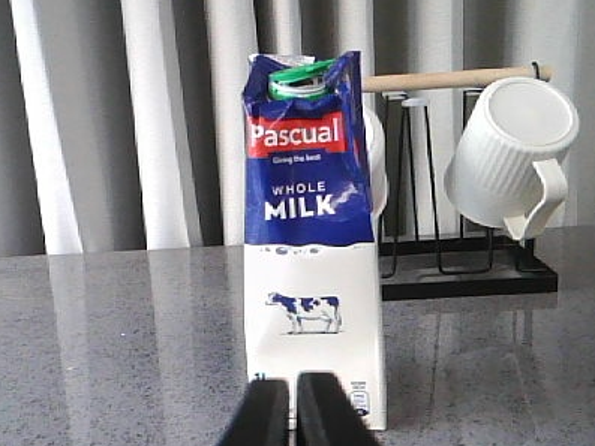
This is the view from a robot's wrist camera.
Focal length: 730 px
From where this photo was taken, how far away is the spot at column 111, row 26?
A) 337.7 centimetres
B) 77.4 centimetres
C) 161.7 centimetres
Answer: B
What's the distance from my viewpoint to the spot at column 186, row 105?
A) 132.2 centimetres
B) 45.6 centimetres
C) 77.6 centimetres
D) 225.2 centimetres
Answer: C
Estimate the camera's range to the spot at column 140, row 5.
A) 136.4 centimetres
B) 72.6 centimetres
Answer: B
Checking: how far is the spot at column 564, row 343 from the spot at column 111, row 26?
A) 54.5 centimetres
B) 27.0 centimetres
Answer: A
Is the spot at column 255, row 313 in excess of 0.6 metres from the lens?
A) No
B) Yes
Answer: A
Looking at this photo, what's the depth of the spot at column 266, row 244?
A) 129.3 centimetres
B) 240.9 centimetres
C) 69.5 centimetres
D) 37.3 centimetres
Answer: D
